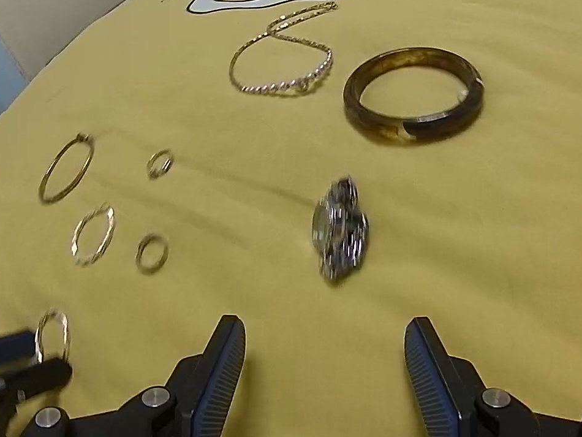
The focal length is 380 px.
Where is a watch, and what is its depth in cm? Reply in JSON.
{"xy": [341, 230], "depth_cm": 15.6}
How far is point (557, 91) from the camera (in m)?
0.172
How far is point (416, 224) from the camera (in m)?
0.152
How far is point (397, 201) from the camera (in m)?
0.160
